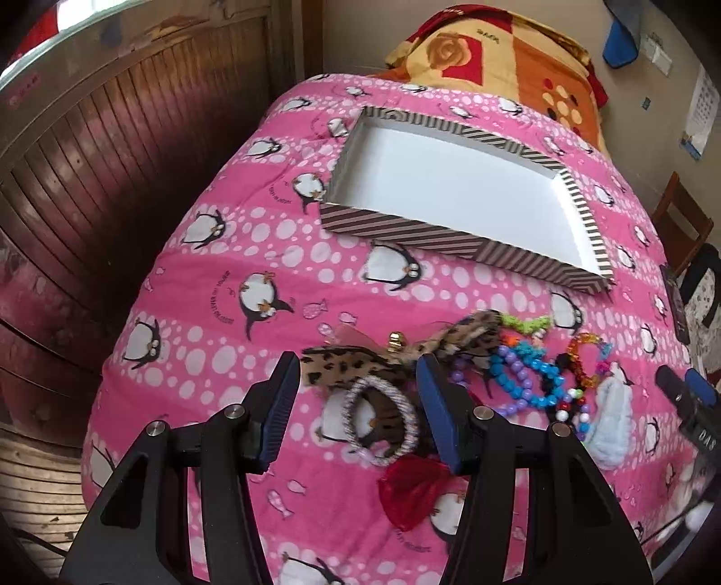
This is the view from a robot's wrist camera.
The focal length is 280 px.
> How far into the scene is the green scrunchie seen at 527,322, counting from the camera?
approximately 21.4 centimeters
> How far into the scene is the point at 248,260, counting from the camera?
approximately 23.3 centimeters
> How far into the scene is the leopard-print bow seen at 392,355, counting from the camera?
approximately 18.8 centimeters
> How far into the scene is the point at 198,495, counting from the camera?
approximately 13.9 centimeters
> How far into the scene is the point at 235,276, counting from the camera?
approximately 22.8 centimeters
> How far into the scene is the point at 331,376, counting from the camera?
approximately 16.6 centimeters
